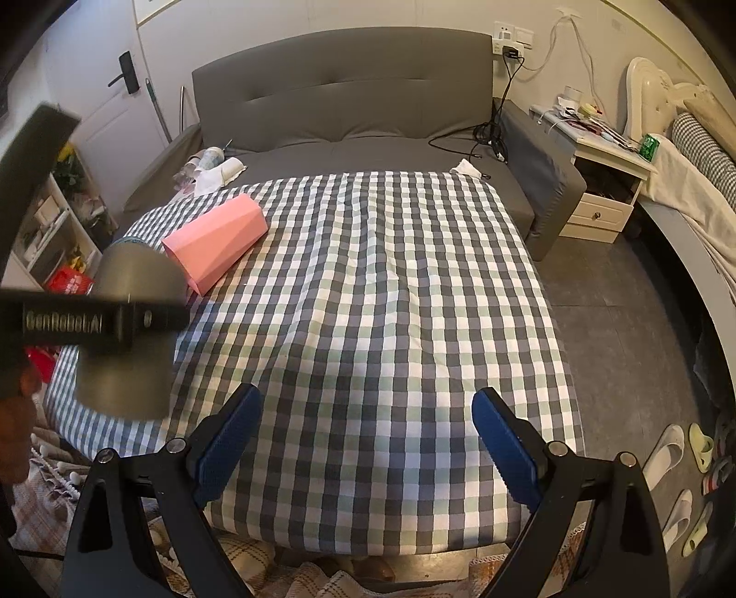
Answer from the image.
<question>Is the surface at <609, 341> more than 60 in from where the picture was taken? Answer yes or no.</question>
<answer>no</answer>
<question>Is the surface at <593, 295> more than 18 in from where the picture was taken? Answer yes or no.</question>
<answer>yes</answer>
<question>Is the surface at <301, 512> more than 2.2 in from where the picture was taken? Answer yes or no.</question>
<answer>yes</answer>
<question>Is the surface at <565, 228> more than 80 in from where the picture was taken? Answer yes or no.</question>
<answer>no</answer>
